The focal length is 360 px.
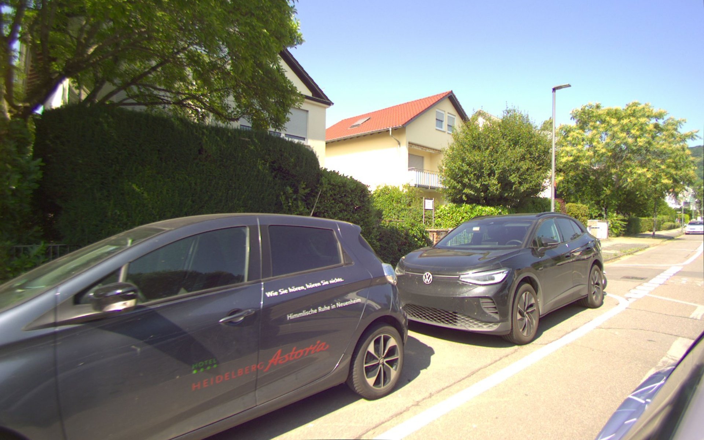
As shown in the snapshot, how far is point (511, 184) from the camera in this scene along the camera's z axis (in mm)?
15279

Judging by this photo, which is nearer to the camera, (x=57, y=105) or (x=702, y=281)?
(x=57, y=105)

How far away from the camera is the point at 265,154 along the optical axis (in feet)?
25.0

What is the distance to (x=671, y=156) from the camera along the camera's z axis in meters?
26.3

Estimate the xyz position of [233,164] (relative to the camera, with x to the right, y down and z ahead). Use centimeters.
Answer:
(-224, -97, 713)

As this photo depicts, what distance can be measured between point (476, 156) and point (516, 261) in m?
11.3

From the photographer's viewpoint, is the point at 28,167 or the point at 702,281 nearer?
the point at 28,167

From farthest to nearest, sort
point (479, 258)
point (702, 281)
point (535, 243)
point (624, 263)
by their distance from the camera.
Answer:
point (624, 263) > point (702, 281) > point (535, 243) > point (479, 258)

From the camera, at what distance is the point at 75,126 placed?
5602 millimetres

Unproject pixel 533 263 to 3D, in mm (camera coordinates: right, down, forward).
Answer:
(2286, 563, 4476)

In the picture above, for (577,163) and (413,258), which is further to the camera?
(577,163)

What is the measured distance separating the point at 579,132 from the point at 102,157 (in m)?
30.7

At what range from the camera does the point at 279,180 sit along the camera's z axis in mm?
7832

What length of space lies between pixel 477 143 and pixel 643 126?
58.7 ft

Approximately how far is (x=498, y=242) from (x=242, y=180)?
4.82 metres

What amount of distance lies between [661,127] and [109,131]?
34.9 meters

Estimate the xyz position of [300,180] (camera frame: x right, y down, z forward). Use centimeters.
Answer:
(-103, -76, 806)

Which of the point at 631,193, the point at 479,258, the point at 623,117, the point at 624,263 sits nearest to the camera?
the point at 479,258

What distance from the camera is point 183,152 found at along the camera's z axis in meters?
6.54

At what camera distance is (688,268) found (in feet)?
35.4

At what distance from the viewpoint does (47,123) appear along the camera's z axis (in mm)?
5549

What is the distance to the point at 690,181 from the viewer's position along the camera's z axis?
2705 cm

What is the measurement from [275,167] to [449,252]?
4.32 m
